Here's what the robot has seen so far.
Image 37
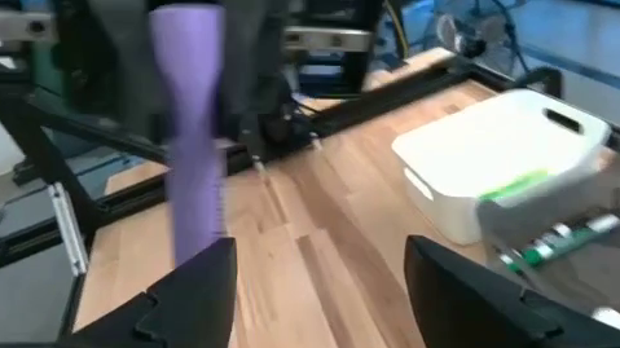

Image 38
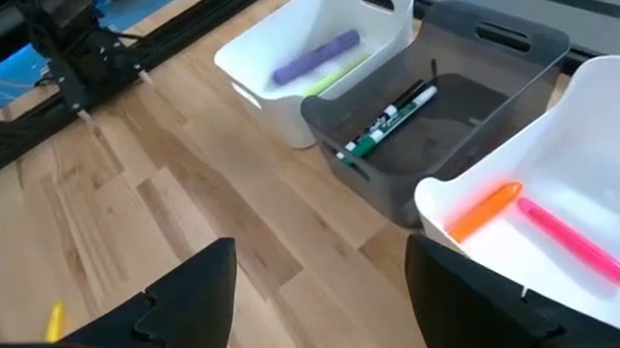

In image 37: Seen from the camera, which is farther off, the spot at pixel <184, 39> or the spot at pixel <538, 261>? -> The spot at pixel <538, 261> is farther.
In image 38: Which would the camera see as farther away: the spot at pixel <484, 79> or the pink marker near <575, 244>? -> The spot at pixel <484, 79> lies farther out.
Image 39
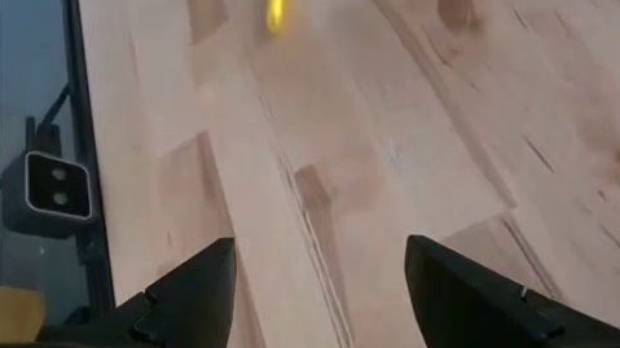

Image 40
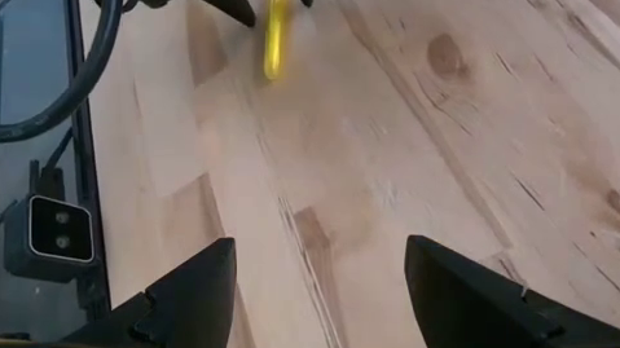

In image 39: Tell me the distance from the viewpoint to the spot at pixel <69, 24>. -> Around 37.4 cm.
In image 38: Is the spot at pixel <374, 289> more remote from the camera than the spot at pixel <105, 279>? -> No
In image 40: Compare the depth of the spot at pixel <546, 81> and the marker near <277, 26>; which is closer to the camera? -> The spot at pixel <546, 81> is nearer.
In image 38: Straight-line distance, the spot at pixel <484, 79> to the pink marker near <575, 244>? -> Looks like 19.6 cm.
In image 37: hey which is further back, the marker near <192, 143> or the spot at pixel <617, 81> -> I'd go with the spot at pixel <617, 81>.
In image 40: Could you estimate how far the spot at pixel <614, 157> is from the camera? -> Somewhere near 17.9 cm.
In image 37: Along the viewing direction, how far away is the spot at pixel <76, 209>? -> Looks like 68.5 cm.
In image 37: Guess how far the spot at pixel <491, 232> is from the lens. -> The camera is 40.1 cm from the spot at pixel <491, 232>.
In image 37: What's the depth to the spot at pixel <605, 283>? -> The camera is 39.5 cm from the spot at pixel <605, 283>.
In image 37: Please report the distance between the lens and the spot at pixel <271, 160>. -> 74.2 cm from the camera.
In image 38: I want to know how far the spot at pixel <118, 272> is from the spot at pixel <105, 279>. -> roughly 1.5 cm
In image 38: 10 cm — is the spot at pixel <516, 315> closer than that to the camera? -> Yes
